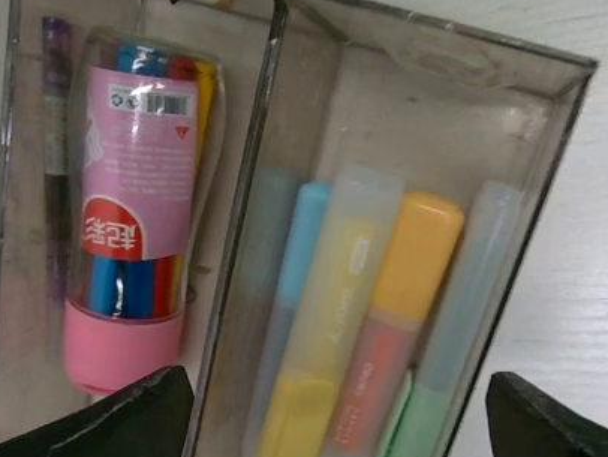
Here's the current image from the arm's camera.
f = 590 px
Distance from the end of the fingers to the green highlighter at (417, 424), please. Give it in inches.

3.0 inches

